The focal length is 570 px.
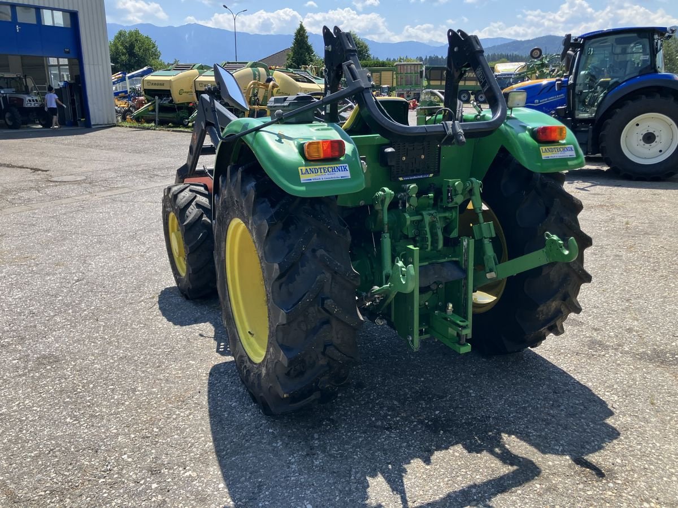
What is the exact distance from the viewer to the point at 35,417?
3.19m

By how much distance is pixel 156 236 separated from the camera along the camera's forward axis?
23.1 feet

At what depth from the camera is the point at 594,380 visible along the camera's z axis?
3480mm

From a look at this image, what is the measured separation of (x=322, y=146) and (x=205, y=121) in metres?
2.37

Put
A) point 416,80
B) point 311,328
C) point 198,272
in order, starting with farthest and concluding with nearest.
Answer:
point 416,80
point 198,272
point 311,328

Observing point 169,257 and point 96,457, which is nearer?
point 96,457

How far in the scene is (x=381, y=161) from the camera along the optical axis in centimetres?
320

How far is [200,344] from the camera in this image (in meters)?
4.09

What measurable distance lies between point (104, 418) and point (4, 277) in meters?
3.10

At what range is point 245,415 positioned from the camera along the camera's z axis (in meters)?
3.17

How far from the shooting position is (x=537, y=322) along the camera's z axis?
3.42 meters

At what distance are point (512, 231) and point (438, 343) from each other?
1.04m

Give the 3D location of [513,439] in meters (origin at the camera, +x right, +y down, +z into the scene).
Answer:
(0.89, 0.94, 2.90)

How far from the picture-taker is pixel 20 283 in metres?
5.37

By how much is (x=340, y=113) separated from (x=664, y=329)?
2.92 metres

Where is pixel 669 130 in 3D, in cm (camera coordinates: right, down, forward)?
(546, -204, 941)

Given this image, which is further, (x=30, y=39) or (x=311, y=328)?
(x=30, y=39)

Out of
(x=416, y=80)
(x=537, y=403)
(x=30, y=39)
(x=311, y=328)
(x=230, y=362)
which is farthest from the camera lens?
(x=416, y=80)

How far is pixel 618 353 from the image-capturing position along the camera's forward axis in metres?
3.81

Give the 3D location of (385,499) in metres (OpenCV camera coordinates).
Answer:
(0.20, 1.07, 2.49)

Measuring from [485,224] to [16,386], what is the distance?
3.00 m

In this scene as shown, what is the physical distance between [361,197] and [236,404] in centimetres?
139

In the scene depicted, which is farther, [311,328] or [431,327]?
[431,327]
